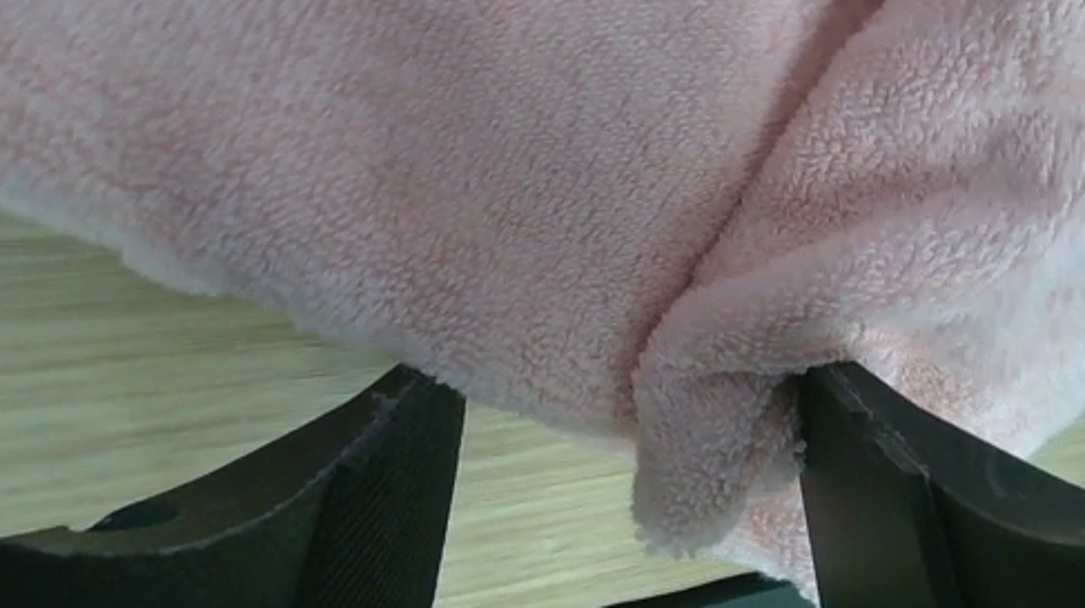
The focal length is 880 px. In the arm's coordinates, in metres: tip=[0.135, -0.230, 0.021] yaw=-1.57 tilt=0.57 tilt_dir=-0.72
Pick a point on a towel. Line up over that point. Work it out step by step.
Towel: pixel (624, 65)
Where the gripper would land: (635, 354)
Error right in the image ≈ -0.003 m
Error up in the image ≈ 0.050 m
Image right, in the arm's axes = (cos(yaw), sin(yaw)) = (cos(-1.57), sin(-1.57)) = (0.001, -1.000)
Image up, in the arm's axes = (-sin(yaw), cos(yaw)) = (1.000, 0.001)
Move = error right × image right + error up × image up = -0.003 × (0.001, -1.000) + 0.050 × (1.000, 0.001) = (0.050, 0.003) m
Target = tip + move = (0.135, -0.230) + (0.050, 0.003) = (0.185, -0.227) m
Distance to move = √(0.050² + 0.003²) = 0.050 m
Lined up already (within 0.02 m)? 0.050 ≥ 0.02, so no
